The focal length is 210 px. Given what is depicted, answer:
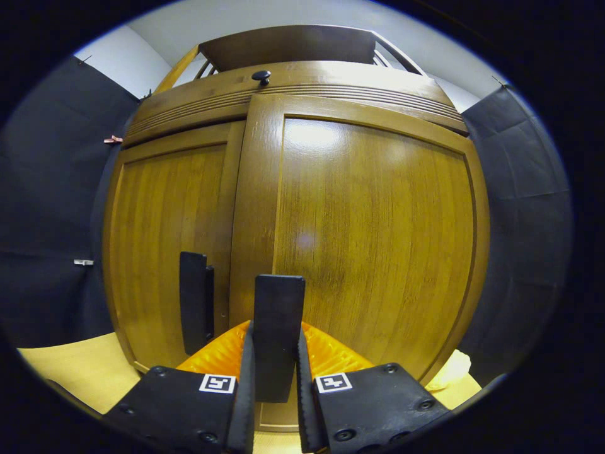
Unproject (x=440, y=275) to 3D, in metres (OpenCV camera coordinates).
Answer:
(0.158, 0.058, 0.183)

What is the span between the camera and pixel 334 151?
0.18 metres

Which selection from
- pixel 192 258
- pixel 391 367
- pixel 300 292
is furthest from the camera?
pixel 192 258

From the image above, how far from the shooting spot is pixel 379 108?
0.17 metres

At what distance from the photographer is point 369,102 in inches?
7.74

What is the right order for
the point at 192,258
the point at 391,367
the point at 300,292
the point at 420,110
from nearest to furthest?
the point at 391,367 < the point at 300,292 < the point at 192,258 < the point at 420,110

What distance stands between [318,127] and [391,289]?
19.3 centimetres

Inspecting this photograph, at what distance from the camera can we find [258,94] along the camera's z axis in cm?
21.2

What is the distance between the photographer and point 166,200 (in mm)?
212

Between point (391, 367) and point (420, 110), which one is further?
point (420, 110)

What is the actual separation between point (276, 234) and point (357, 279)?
9.1 centimetres

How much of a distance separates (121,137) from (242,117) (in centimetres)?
102.6

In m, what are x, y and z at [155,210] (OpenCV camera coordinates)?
(-0.190, -0.026, 0.212)

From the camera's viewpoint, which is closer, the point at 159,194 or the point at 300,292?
the point at 300,292

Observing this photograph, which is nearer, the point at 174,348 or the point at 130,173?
the point at 174,348

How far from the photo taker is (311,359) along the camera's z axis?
0.08 meters

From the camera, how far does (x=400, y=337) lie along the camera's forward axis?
0.18 meters

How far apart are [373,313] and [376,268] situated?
0.177 ft

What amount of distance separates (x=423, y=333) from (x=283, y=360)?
17.9 cm

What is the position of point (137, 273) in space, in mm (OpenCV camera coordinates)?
(-231, 75, 209)

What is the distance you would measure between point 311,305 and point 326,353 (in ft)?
0.29

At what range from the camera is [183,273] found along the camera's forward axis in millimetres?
167

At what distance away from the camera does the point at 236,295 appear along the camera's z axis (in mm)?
165
